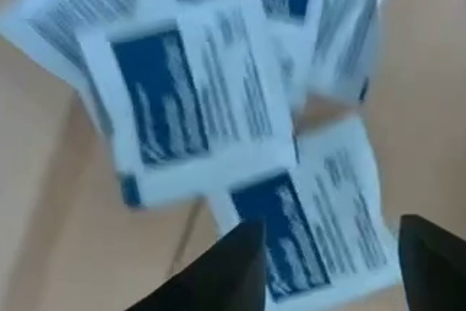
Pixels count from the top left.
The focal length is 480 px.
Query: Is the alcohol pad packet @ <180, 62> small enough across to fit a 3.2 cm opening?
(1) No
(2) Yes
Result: (1) No
